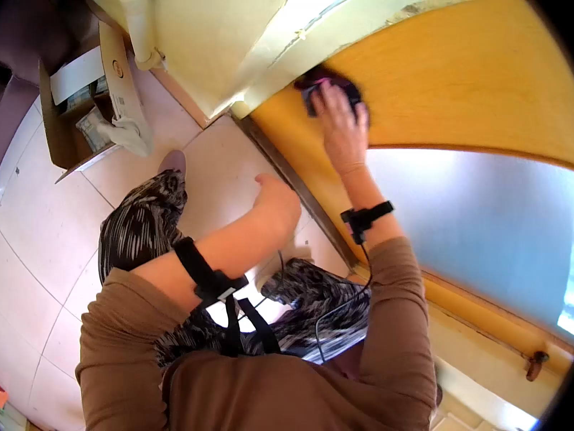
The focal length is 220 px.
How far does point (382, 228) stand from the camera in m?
0.341

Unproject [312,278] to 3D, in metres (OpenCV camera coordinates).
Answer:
(0.083, 0.201, 0.690)

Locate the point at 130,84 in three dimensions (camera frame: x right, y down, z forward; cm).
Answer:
(-39.7, -34.9, 39.1)

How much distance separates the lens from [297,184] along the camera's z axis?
0.762 metres

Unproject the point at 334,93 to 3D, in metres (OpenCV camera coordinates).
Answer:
(0.078, -0.189, 0.303)

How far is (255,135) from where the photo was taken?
682mm

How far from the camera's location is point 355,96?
0.291 meters

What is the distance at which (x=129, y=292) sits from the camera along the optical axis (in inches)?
6.10

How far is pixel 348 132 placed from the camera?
339 mm

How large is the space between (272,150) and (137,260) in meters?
0.593

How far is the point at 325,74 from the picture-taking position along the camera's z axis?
0.284 metres

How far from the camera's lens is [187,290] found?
0.188 meters

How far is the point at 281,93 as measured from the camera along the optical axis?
0.403 m
